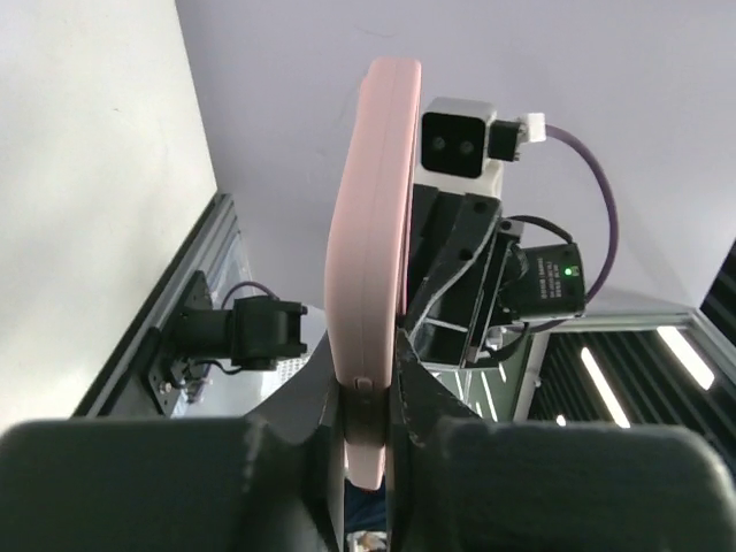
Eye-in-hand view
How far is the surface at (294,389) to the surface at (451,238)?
16.9 cm
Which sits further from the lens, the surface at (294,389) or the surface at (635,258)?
the surface at (635,258)
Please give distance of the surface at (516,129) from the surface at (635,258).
74.1 cm
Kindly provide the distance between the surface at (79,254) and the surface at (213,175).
35.9 cm
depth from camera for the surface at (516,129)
26.3 cm
